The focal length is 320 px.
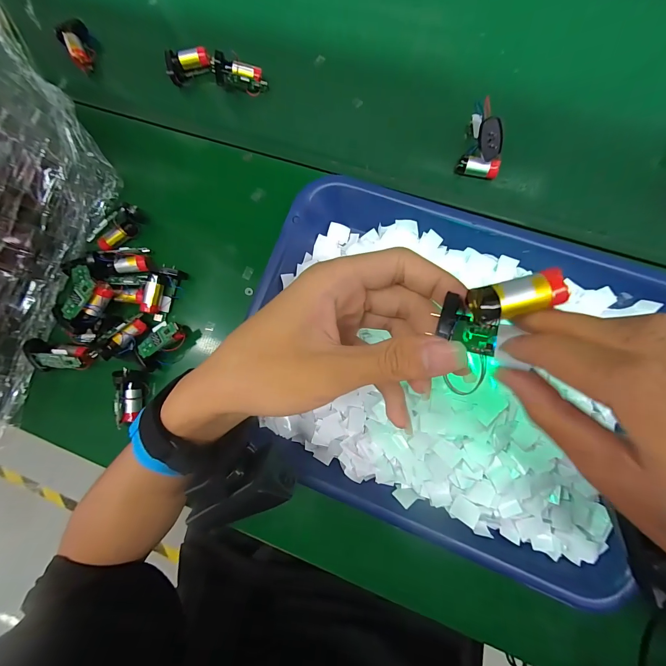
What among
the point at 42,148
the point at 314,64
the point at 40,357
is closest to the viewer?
the point at 42,148

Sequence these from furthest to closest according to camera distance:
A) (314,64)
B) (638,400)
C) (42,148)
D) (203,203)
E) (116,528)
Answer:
(203,203) > (314,64) > (42,148) > (116,528) > (638,400)

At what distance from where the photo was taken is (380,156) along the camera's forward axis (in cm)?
32.2

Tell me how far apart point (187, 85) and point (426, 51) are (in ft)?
0.838

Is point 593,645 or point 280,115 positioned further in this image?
point 280,115

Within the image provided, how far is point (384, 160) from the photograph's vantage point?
32.1 cm

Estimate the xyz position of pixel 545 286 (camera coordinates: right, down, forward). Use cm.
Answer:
(8.4, -1.8, 12.7)

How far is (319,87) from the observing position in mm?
331

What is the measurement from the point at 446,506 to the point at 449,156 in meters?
0.314

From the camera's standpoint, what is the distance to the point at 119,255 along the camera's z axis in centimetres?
31.3

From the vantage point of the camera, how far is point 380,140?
1.060 ft

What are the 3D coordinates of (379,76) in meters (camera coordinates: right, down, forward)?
(0.048, -0.261, 0.328)

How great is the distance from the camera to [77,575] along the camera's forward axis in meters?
0.229

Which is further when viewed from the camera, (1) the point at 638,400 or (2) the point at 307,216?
(2) the point at 307,216

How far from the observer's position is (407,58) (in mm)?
328

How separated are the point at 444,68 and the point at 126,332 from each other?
0.398 m

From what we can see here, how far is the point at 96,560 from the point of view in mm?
234

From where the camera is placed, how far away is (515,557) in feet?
0.783

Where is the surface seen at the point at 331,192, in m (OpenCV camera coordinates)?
(-0.001, -0.122, 0.280)

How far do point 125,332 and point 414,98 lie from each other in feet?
1.174

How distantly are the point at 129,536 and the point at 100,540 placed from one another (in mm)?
18

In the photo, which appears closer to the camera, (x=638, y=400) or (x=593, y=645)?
(x=638, y=400)

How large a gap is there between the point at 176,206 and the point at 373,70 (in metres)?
0.298
